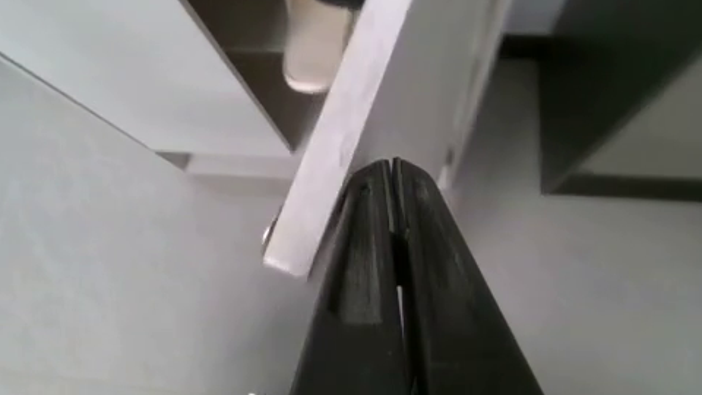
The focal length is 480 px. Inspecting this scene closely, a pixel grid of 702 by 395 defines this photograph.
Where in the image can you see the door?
[376, 88]

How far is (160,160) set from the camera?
3.749 feet

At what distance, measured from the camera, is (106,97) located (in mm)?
710

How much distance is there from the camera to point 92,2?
1.543 ft

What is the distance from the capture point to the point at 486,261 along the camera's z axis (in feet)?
3.251

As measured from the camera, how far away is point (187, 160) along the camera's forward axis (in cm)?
110.2

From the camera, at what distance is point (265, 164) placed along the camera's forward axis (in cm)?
110.4
